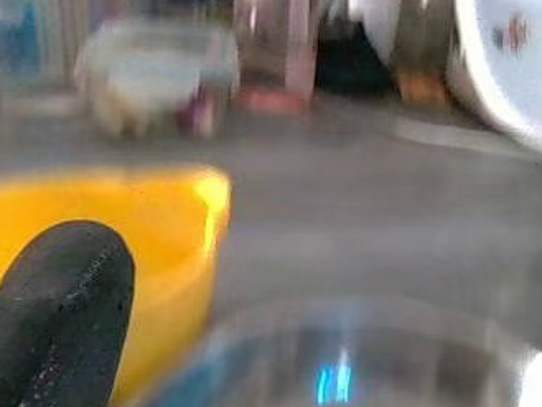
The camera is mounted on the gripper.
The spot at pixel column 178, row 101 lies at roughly 46.5 centimeters from the camera.
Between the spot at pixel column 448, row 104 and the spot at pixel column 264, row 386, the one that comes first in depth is the spot at pixel column 264, row 386.
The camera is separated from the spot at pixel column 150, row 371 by 22.2 centimeters.
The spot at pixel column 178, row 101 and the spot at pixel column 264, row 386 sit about 27.7 centimeters from each other.
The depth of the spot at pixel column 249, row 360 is 23.1 centimeters.
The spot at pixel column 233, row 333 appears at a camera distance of 23.1 centimeters.
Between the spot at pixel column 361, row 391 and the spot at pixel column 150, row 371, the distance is 7.5 centimeters.
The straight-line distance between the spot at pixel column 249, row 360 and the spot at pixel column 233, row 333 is 1.1 centimeters.
